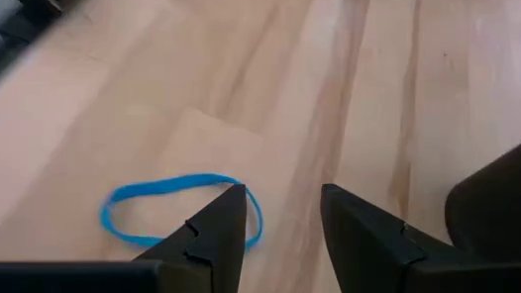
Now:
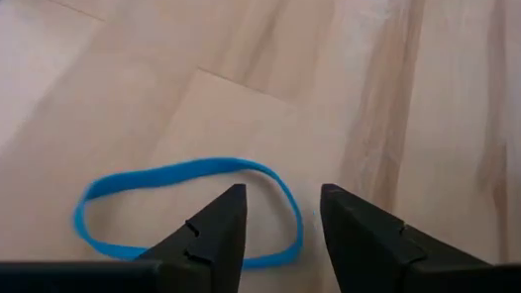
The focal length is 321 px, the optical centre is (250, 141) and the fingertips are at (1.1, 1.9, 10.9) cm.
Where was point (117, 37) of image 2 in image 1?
[125, 81]
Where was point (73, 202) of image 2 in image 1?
[98, 206]
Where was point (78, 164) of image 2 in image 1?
[100, 178]
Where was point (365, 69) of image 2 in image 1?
[313, 108]
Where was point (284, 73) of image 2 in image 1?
[252, 111]
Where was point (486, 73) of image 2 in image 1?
[401, 111]
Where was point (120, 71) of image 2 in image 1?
[128, 108]
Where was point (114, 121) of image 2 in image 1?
[125, 145]
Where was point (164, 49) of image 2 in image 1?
[161, 92]
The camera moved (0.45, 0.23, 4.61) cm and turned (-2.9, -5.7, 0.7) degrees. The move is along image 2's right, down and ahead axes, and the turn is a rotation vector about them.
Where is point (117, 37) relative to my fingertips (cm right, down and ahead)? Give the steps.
In image 1: (125, 81)
Lens distortion: small
Corrected for the turn = (125, 81) rotated by (2.9, 5.7, -0.7) degrees = (159, 68)
Shift in x = 159 − 117 = 42 px
Pixels from centre = 159 − 250 = -91 px
Depth = (focal length × move right − pixels from centre × move ahead) ÷ shift = (321 × 0.45 − (-91) × 4.61) ÷ 42 = (144.45 − (-419.51)) ÷ 42 = 563.96 ÷ 42 = 13.4 cm
Right of the camera = (x − centre x) × depth ÷ focal length = (117 − 250) × 13.4 ÷ 321 = -5.6 cm
Down from the camera = (y − centre y) × depth ÷ focal length = (37 − 141) × 13.4 ÷ 321 = -4.3 cm
From the fingertips = (right, down, depth) − fingertips = (-5.6, -4.3, 13.4) − (1.1, 1.9, 10.9) = (-6.7, -6.2, 2.5) cm
If I closed now, would that point be between the fingertips? no
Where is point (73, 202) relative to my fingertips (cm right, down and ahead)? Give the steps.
In image 1: (98, 206)
Lens distortion: small
Corrected for the turn = (98, 206) rotated by (2.9, 5.7, -0.7) degrees = (137, 189)
Shift in x = 137 − 73 = 64 px
Pixels from centre = 137 − 250 = -113 px
Depth = (focal length × move right − pixels from centre × move ahead) ÷ shift = (321 × 0.45 − (-113) × 4.61) ÷ 64 = (144.45 − (-520.93)) ÷ 64 = 665.38 ÷ 64 = 10.4 cm
Right of the camera = (x − centre x) × depth ÷ focal length = (73 − 250) × 10.4 ÷ 321 = -5.7 cm
Down from the camera = (y − centre y) × depth ÷ focal length = (202 − 141) × 10.4 ÷ 321 = 2.0 cm
From the fingertips = (right, down, depth) − fingertips = (-5.7, 2.0, 10.4) − (1.1, 1.9, 10.9) = (-6.8, 0.1, -0.5) cm
If I closed now, would that point be between the fingertips? no
